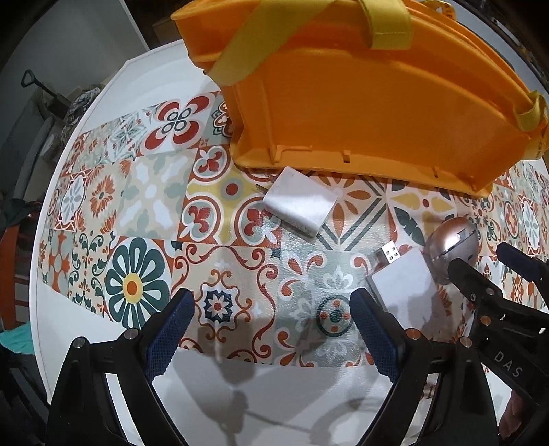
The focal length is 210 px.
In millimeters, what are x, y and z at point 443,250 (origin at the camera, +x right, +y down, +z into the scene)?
(136, 13, 126)

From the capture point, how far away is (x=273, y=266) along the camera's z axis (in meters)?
0.160

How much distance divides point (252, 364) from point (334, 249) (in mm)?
111

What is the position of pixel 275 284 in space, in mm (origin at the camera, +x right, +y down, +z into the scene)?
(2, 39, 157)

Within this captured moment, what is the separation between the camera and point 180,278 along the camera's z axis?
0.165 m

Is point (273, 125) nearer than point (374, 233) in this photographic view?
Yes

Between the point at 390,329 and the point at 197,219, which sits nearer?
the point at 390,329

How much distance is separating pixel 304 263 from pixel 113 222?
20.7cm

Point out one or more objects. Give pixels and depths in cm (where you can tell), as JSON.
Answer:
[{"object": "white charger block", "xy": [300, 202], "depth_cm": 14.7}, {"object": "silver egg-shaped case", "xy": [451, 245], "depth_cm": 12.3}, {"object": "orange crate", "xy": [360, 95], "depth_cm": 9.3}, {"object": "USB plug", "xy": [403, 281], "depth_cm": 13.1}, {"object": "round white table", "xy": [113, 89]}]

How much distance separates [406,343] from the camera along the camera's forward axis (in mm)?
62

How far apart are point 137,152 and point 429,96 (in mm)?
291

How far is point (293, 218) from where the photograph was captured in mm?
148

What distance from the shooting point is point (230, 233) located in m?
0.171

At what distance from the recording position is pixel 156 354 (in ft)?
0.214

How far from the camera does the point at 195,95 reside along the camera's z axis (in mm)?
227

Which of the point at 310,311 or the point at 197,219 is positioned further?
the point at 197,219

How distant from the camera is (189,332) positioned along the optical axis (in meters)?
0.152

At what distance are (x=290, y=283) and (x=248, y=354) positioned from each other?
0.066m
